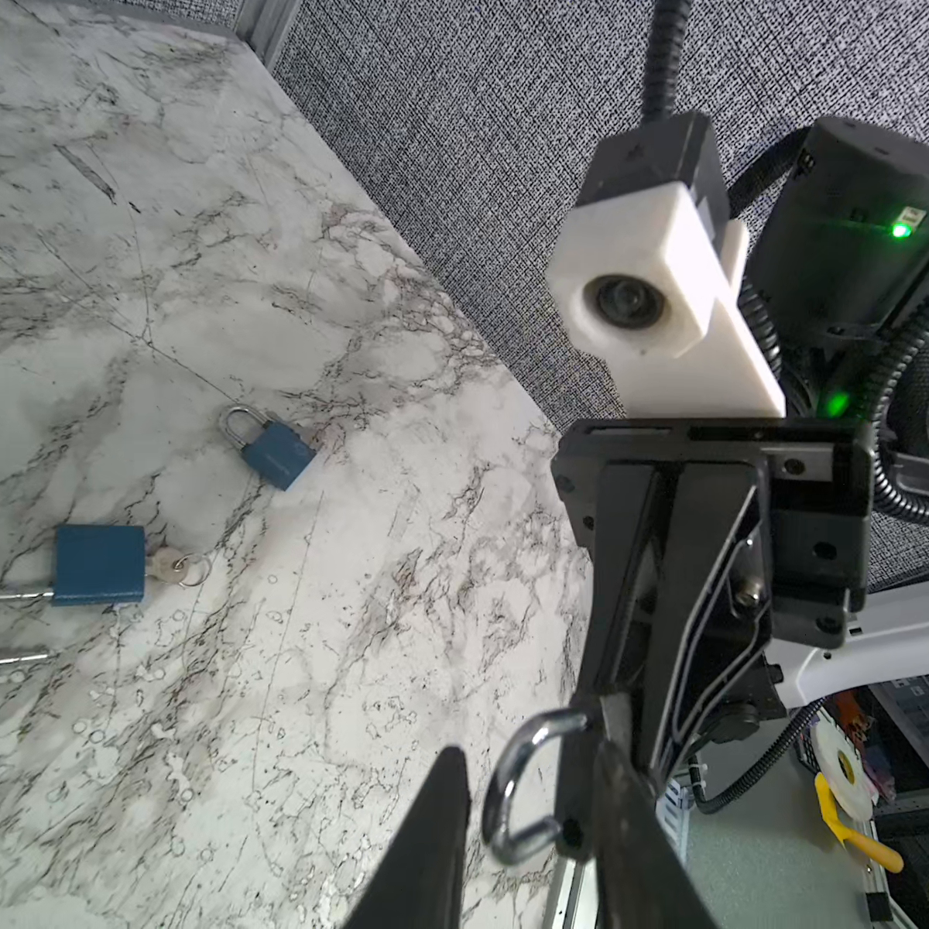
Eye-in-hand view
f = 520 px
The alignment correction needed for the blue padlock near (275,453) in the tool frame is 0.17 m to the left and 0.06 m down.
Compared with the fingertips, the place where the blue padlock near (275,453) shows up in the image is higher.
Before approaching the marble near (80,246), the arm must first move 0.28 m to the left and 0.06 m up.
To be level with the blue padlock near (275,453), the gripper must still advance 0.26 m.
